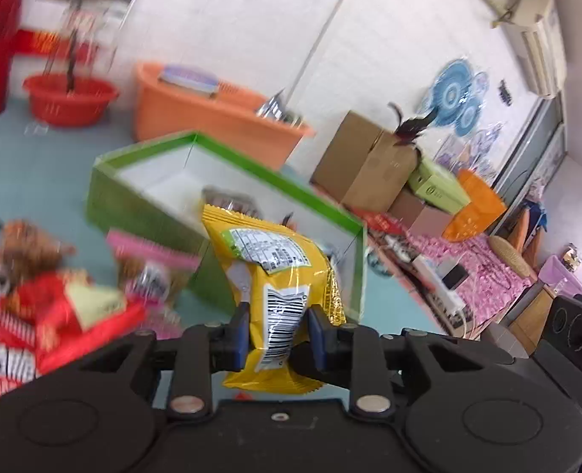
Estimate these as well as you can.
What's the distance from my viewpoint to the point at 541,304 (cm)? 183.9 centimeters.
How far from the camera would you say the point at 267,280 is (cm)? 13.6 centimeters.
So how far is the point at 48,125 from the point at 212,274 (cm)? 39.9 centimeters.
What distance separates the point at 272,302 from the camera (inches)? 5.2 inches.
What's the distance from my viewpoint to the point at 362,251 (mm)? 359 millimeters.
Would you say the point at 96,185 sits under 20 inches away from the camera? Yes.
